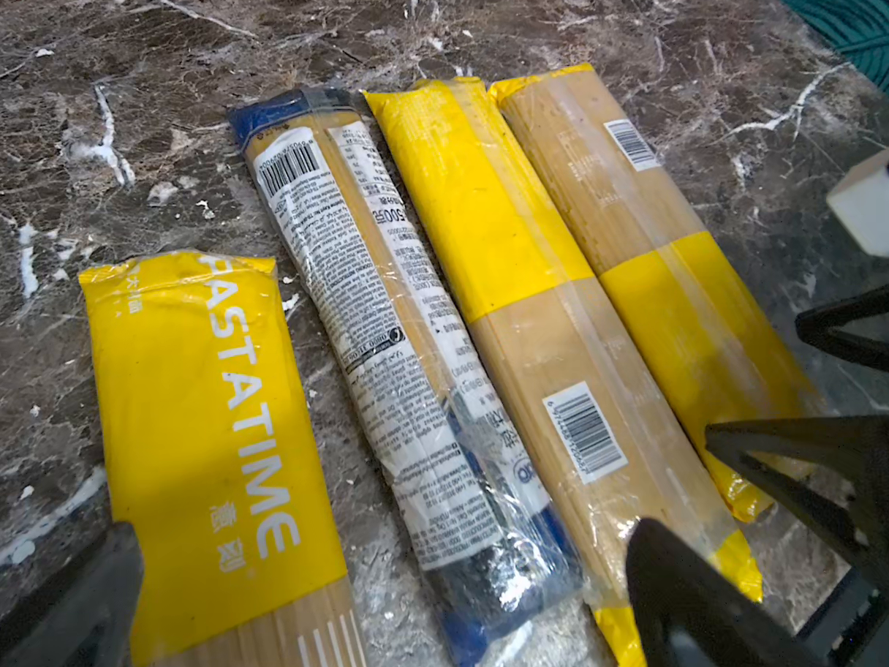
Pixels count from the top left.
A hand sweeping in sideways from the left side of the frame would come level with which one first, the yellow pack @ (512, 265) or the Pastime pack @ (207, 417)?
The Pastime pack.
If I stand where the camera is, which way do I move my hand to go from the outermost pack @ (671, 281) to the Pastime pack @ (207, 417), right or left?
Left.
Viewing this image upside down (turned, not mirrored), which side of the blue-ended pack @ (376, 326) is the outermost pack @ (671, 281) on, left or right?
Left.
